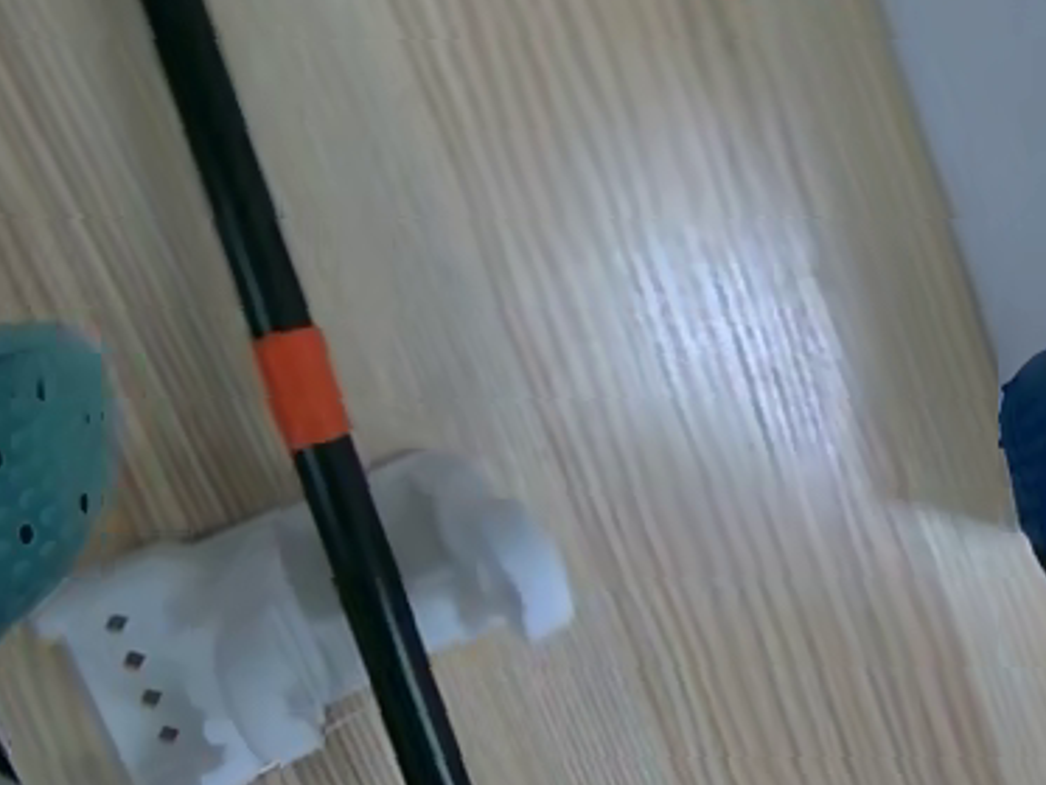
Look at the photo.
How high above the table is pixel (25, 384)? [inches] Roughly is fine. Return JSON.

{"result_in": 5}

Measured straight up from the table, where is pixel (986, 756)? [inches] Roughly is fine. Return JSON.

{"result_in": 0}

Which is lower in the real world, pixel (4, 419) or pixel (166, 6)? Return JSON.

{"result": "pixel (166, 6)"}

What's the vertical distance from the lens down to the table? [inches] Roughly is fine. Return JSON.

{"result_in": 9}

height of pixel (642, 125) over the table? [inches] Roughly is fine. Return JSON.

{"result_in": 0}

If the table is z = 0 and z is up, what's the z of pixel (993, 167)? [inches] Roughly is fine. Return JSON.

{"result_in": 1}

